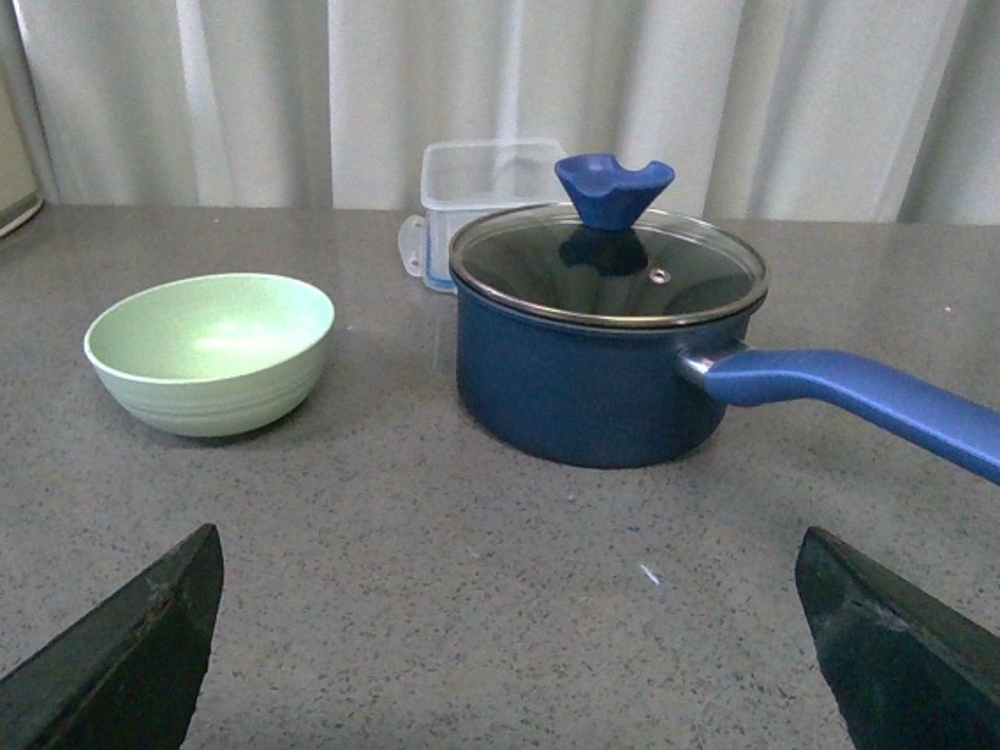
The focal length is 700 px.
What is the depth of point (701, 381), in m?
0.31
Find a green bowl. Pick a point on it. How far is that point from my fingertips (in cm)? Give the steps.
Where the fingertips would meet: at (492, 544), depth ≈ 10.0 cm
Green bowl: at (208, 356), depth ≈ 43.7 cm
Ahead = object depth − fingertip depth = 43.7 − 10.0 = 33.7 cm
Right of the fingertips ≈ -15.0 cm
Down from the fingertips ≈ -4.2 cm
Distance = √(ahead² + right² + down²) = √(33.7² + (-15.0)² + (-4.2)²) = 37.1 cm
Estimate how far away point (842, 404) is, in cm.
26.0
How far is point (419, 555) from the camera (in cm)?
30.8
